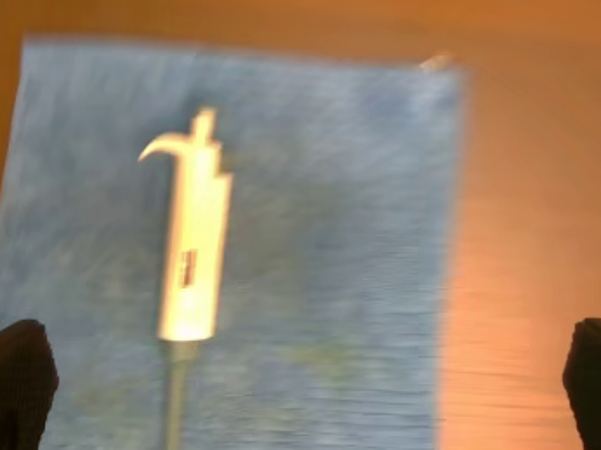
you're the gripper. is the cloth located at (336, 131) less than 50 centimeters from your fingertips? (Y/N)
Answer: Y
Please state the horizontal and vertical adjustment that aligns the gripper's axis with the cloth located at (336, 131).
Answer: 0.9 centimeters right / 8.4 centimeters down
